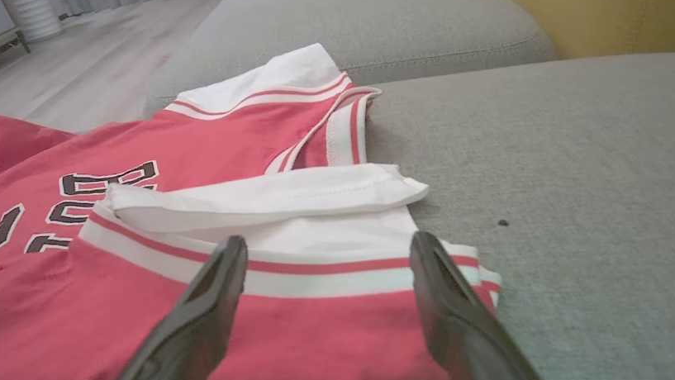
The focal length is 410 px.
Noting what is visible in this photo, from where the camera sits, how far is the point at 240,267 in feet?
0.318

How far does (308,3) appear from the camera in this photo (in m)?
0.650

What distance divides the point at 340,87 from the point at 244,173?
0.383 ft

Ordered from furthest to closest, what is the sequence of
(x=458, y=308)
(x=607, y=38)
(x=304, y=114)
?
(x=607, y=38) > (x=304, y=114) > (x=458, y=308)

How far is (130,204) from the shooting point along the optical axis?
5.81 inches

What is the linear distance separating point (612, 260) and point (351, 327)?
106 millimetres

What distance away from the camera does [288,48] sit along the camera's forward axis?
0.537 metres

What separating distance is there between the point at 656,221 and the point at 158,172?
0.826 feet

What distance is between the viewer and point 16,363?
0.133 metres

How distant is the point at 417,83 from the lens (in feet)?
1.133

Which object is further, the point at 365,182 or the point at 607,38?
the point at 607,38

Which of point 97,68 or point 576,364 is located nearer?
point 576,364

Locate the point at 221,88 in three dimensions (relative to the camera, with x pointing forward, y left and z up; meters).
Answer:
(0.337, 0.095, 0.083)

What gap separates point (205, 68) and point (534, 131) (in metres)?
0.436

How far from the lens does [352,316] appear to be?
136 millimetres

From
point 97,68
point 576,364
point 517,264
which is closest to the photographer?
point 576,364

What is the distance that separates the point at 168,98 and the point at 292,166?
0.381 metres

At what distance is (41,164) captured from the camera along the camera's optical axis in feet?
0.881

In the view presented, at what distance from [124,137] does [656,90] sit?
1.201 ft

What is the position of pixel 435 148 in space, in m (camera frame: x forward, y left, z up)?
(0.237, -0.056, 0.024)

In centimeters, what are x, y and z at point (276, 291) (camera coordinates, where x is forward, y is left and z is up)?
(14.6, 2.2, -3.7)

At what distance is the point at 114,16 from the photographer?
3.081 metres
